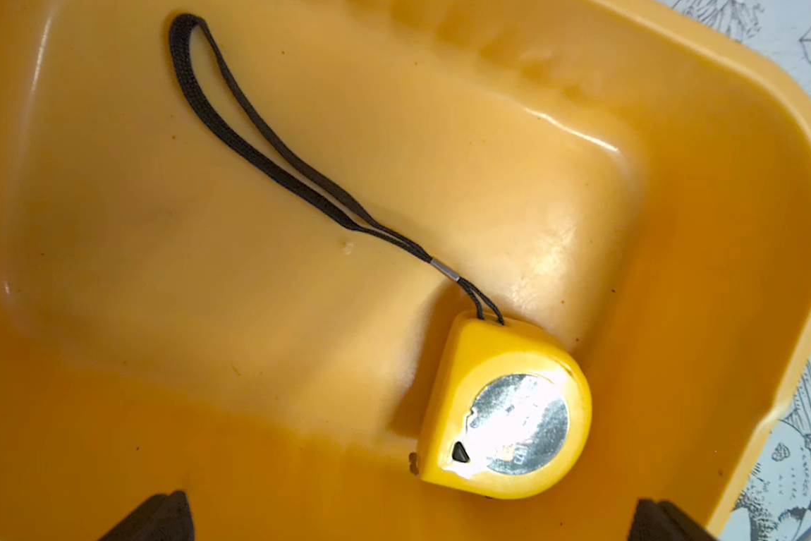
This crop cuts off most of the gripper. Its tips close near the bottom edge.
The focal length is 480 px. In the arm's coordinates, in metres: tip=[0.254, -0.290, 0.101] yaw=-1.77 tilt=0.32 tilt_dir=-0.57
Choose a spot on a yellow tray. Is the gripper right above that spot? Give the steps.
Yellow tray: at (66, 321)
Going straight down, the gripper lands at: (391, 357)
Error right in the image ≈ -0.111 m
Error up in the image ≈ 0.018 m
Image right, in the arm's axes = (cos(yaw), sin(yaw)) = (cos(-1.77), sin(-1.77)) = (-0.198, -0.980)
Image up, in the arm's axes = (-sin(yaw), cos(yaw)) = (0.980, -0.198)
Move = error right × image right + error up × image up = -0.111 × (-0.198, -0.980) + 0.018 × (0.980, -0.198) = (0.040, 0.105) m
New position = tip + move = (0.254, -0.290) + (0.040, 0.105) = (0.294, -0.185) m
Length of the move = √(0.040² + 0.105²) = 0.112 m
Lined up (within 0.02 m)? 0.112 ≥ 0.02, so no
